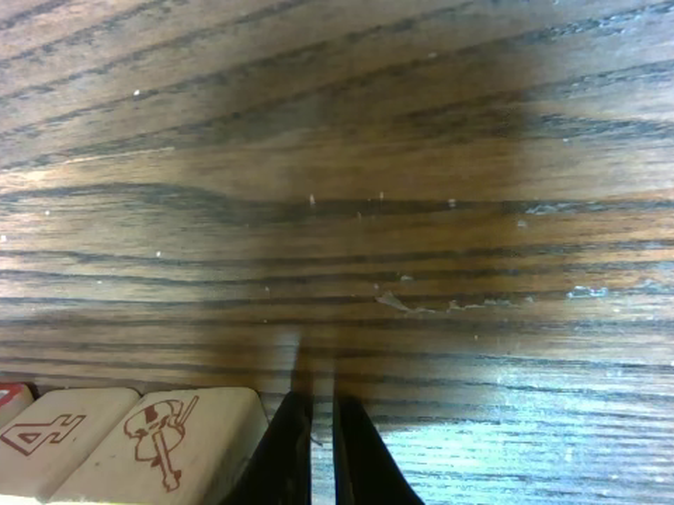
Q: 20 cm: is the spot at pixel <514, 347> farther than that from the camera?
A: no
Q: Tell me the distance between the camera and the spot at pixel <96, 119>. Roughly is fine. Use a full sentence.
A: The spot at pixel <96, 119> is at a depth of 8 cm.
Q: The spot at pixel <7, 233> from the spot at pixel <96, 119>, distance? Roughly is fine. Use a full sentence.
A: Going straight from the spot at pixel <7, 233> to the spot at pixel <96, 119> covers 4 cm.
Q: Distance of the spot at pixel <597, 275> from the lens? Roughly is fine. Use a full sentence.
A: Along the camera's viewing axis, the spot at pixel <597, 275> is 8 cm out.
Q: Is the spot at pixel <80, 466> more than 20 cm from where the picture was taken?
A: no
